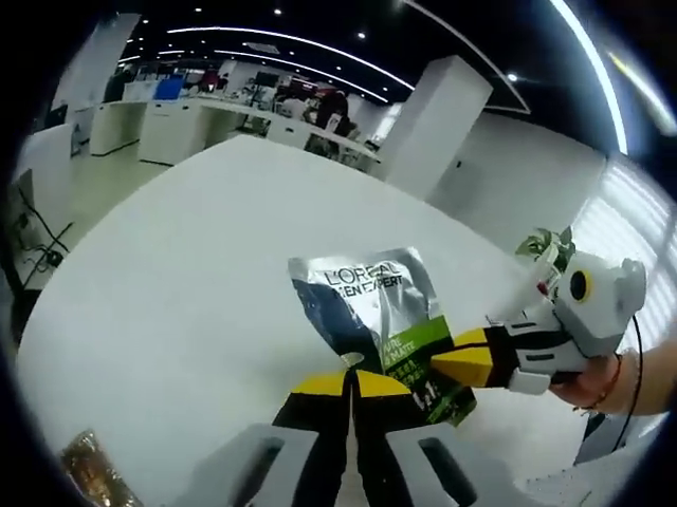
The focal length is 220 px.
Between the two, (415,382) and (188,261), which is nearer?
(415,382)

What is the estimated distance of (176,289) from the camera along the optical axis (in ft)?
0.473

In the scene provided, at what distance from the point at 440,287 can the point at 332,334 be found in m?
0.311

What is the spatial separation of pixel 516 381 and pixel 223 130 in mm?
3268

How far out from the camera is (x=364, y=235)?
0.392 meters

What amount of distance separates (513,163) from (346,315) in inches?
123.06

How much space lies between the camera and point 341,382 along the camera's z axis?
0.091m

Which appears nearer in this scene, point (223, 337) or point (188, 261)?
point (223, 337)

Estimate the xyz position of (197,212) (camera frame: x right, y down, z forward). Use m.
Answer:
(-0.192, -0.068, 0.231)

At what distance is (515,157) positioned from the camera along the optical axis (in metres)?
1.993

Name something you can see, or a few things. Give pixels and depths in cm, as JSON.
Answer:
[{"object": "white table", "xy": [179, 318], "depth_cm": 12.9}]

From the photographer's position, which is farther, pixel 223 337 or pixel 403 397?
pixel 223 337

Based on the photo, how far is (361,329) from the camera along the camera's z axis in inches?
4.55

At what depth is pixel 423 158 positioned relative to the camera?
90.77 inches

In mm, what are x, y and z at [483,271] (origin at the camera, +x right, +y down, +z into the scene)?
(414, 16, 594)

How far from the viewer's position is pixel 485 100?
71.76 inches

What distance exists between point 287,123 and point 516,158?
271.3cm

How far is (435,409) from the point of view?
0.117m
